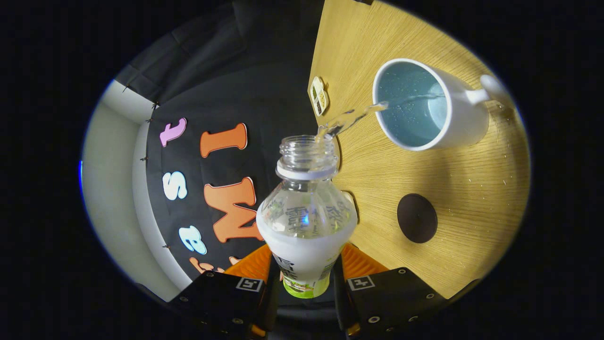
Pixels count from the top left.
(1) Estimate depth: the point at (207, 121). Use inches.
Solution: 31.5 in
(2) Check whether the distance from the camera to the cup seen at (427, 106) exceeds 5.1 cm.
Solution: Yes
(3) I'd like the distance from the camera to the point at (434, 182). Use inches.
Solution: 7.0 in
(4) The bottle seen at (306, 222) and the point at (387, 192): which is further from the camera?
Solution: The point at (387, 192)
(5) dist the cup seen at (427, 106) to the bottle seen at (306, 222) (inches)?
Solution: 7.5 in
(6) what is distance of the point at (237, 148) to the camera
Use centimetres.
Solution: 77.6 cm
